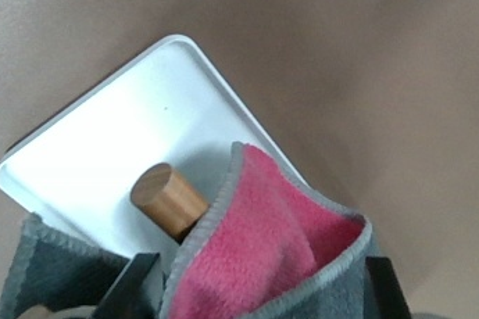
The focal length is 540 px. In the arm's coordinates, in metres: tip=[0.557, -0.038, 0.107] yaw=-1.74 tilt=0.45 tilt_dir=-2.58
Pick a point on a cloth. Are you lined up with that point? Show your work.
Cloth: pixel (264, 273)
Spot straight below the gripper: (262, 300)
Offset right in the image ~ 0.002 m
Offset up in the image ~ 0.004 m
Image right, in the arm's axes = (cos(yaw), sin(yaw)) = (cos(-1.74), sin(-1.74)) = (-0.168, -0.986)
Image up, in the arm's axes = (-sin(yaw), cos(yaw)) = (0.986, -0.168)
Move = offset right * image right + offset up * image up = 0.002 * (-0.168, -0.986) + 0.004 * (0.986, -0.168) = (0.004, -0.003) m
Target = tip + move = (0.557, -0.038) + (0.004, -0.003) = (0.561, -0.041) m
Distance to move = sqrt(0.004**2 + (-0.003)**2) = 0.005 m
Lined up (within 0.02 m)? 0.005 < 0.02, so yes
